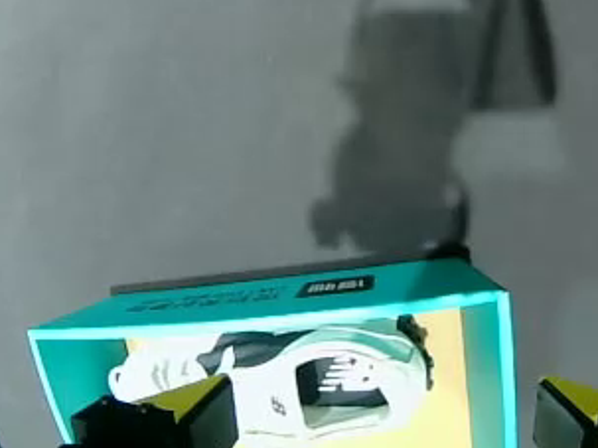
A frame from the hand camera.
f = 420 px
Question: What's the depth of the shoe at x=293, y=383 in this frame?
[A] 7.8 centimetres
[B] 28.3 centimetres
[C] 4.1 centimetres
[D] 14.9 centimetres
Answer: B

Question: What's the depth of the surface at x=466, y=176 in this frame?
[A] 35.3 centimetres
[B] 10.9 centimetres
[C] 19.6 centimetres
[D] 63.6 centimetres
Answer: A

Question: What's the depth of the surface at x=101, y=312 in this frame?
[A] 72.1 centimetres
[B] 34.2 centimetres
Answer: B

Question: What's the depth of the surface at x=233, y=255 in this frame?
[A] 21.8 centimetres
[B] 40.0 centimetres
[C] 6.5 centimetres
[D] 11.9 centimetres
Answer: B

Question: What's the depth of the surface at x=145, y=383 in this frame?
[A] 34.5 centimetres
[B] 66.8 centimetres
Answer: A

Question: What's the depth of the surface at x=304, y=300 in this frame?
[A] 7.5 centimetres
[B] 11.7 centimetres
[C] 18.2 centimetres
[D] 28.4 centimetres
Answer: D

